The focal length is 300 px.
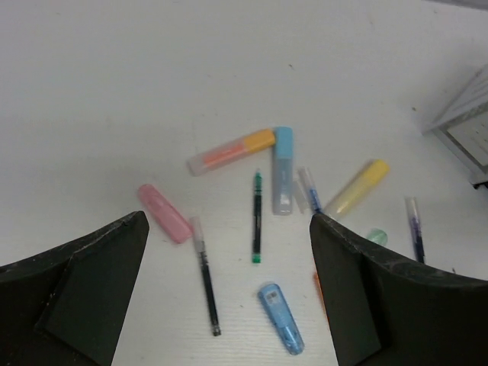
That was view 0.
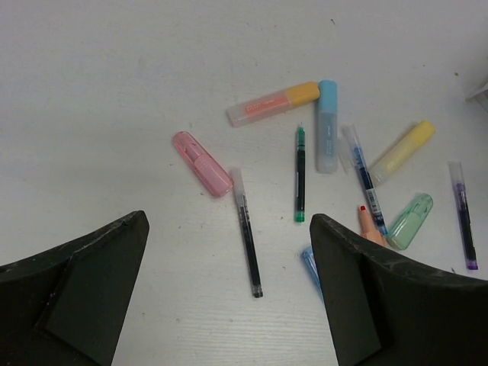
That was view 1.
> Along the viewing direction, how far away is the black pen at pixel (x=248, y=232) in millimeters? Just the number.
326
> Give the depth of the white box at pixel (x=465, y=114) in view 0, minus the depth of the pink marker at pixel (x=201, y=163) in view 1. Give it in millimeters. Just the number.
72
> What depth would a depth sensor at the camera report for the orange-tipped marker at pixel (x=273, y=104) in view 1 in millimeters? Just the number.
358
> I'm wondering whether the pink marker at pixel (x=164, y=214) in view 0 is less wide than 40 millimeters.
yes
